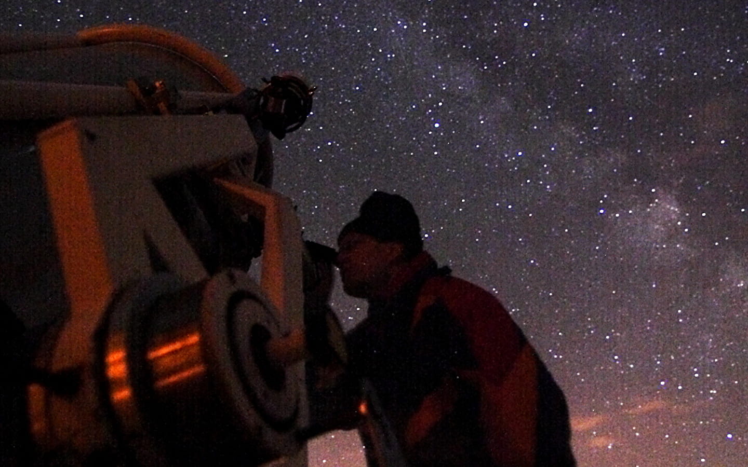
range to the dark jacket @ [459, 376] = 2.72 m
